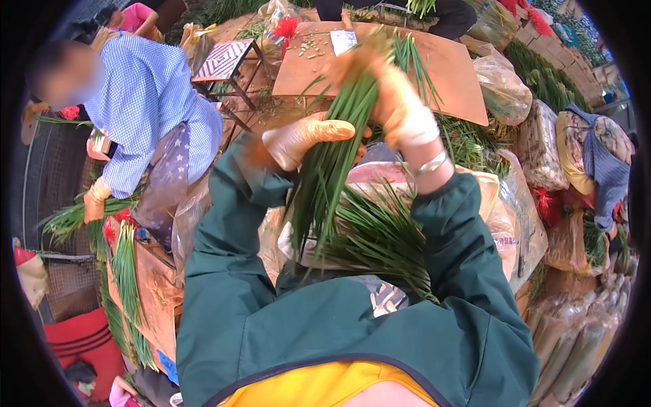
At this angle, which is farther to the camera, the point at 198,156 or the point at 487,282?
the point at 198,156

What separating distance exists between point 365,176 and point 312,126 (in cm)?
23.5

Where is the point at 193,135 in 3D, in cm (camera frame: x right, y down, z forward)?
(-42.5, -21.4, 53.5)

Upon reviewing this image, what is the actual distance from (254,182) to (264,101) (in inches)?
36.70

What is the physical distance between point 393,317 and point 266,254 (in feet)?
1.594

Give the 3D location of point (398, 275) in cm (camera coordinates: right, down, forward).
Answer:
(14.1, 14.7, 38.3)

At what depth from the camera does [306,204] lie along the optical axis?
0.313 metres

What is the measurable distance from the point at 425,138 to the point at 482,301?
21.7 cm

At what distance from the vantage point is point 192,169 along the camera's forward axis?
1.891 ft

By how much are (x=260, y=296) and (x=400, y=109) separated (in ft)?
0.987

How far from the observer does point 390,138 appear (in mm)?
247

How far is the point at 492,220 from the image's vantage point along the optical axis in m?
0.460

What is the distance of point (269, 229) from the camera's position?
61.1 cm

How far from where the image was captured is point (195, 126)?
533mm

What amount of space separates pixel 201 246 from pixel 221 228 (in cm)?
5.1

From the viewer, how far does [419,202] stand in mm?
284

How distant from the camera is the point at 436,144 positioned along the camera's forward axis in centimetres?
23.4

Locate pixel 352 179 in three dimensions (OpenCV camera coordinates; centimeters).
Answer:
(5.4, -5.2, 46.3)

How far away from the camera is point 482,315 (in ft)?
0.515

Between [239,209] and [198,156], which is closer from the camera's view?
[239,209]

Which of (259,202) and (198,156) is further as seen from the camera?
(198,156)
